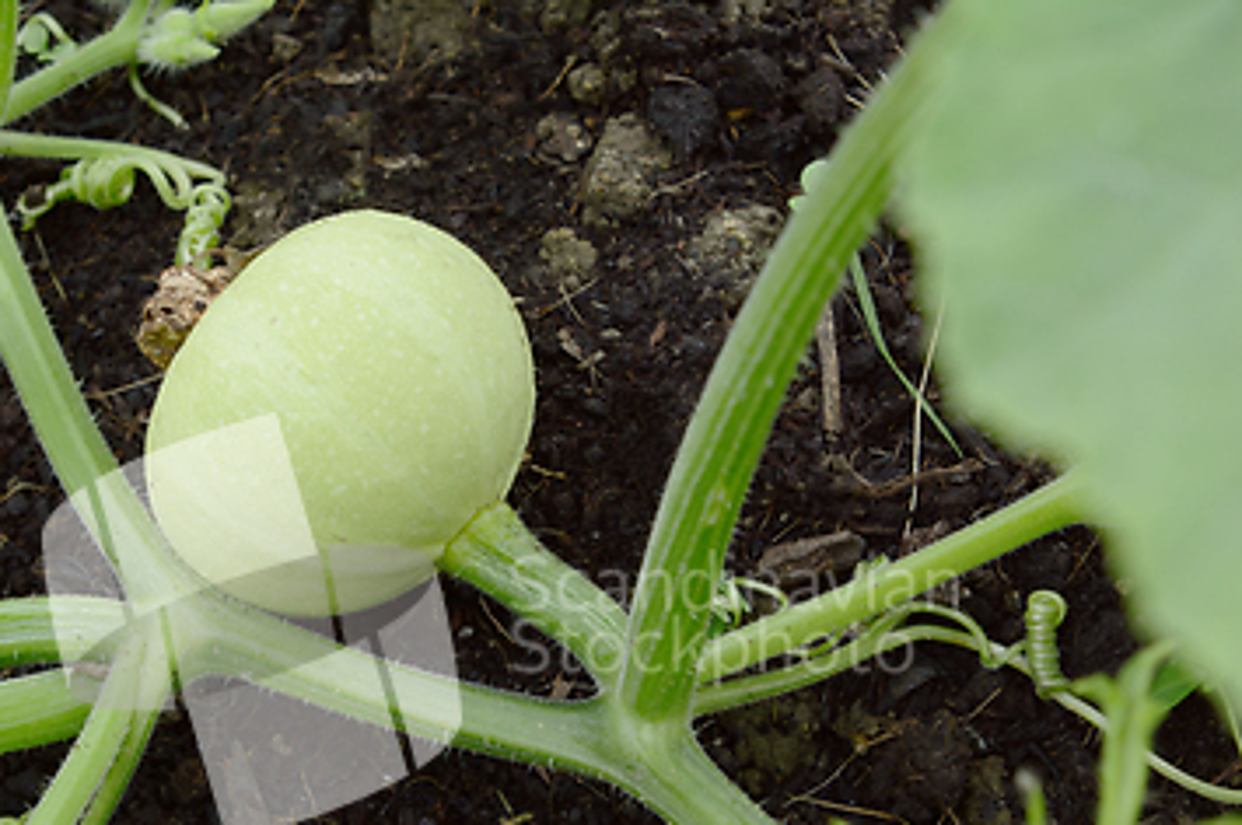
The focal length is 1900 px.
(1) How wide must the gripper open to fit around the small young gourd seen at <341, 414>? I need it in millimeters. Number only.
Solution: 62
